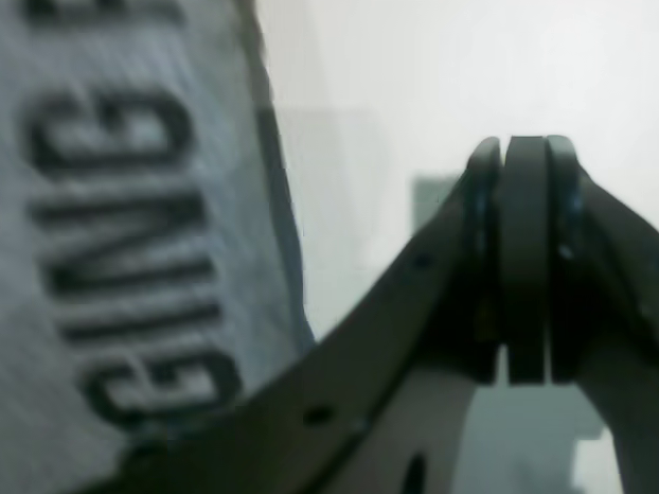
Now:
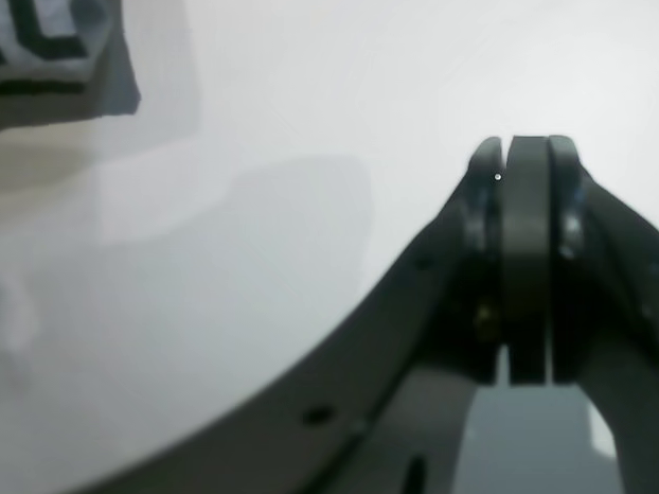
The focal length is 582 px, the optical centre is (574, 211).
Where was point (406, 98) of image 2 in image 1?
[373, 248]
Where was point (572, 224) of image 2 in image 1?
on the gripper
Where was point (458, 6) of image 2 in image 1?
[422, 155]
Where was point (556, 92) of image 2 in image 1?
hidden
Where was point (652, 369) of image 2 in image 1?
on the gripper
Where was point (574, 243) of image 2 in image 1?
on the gripper
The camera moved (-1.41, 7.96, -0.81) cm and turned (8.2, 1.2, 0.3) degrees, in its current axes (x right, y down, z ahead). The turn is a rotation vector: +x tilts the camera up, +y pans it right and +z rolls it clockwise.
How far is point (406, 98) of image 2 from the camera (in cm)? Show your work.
In image 1: (373, 248)
Lens distortion: small
With the camera's turn undone = (373, 248) rotated by (-8.2, -1.2, -0.3) degrees = (356, 335)
Parallax in y = 335 - 98 = 237 px
Pixels from centre = 335 - 211 = 124 px
Depth = (focal length * move down - pixels from centre * move ahead) / parallax = (582 * 7.96 - 124 * (-0.81)) / 237 = (4632.72 - (-100.44)) / 237 = 4733.16 / 237 = 20.0 cm
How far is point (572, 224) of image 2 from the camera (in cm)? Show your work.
In image 1: it moves with the camera, so can't triangulate
Estimated depth ≈ 9.2 cm
